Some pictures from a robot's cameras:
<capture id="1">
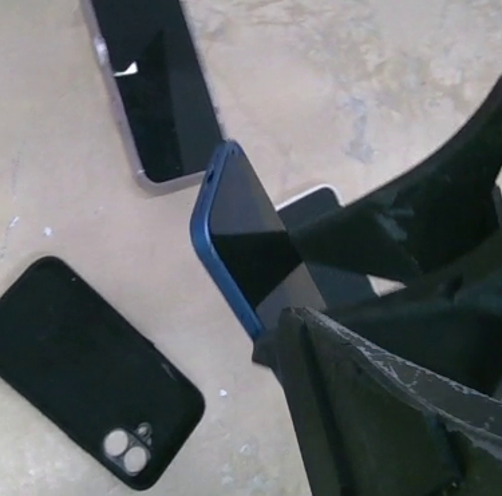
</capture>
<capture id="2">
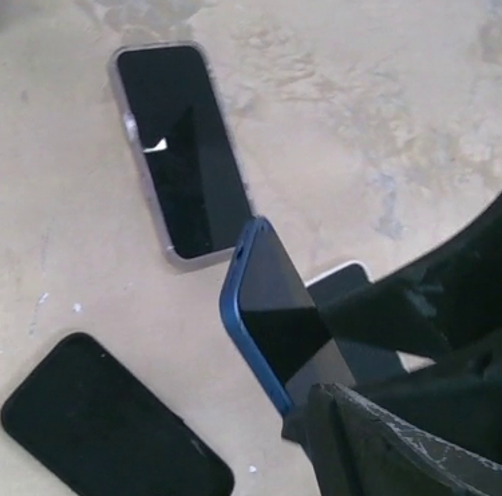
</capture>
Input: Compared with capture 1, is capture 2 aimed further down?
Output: No
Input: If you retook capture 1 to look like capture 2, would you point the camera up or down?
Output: Up
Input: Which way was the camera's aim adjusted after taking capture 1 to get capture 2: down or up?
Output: Up
